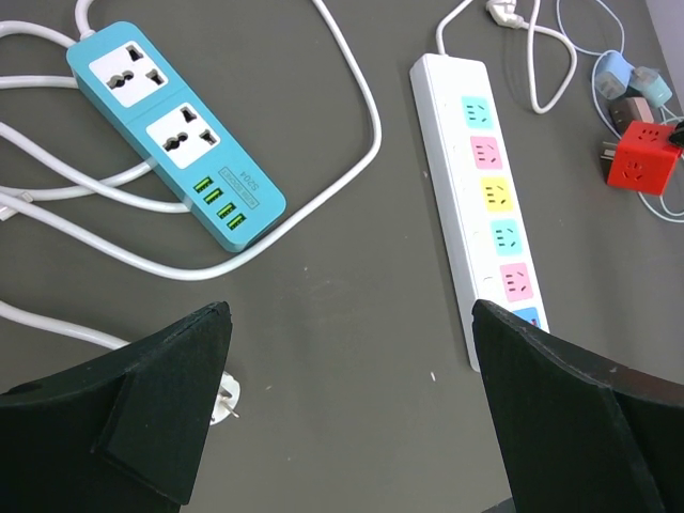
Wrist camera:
From the camera's point of view, is point <227, 199> or point <445, 345> farther away? Format: JSON
Answer: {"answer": "point <445, 345>"}
I need to know which of point <351, 99> and point <512, 390> is farther from the camera. Format: JSON
Answer: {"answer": "point <351, 99>"}
Depth difference? point <558, 290> vs. point <465, 333>. Measure in mm. No need to be exact. Format: JSON
Answer: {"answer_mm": 65}
Does the gap between the lens and point <388, 428> exceed 400 mm? Format: JSON
Answer: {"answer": false}
What's the spatial distance between point <351, 99> and point <512, 390> in mm? No need to be exact. Format: JSON
Answer: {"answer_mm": 326}
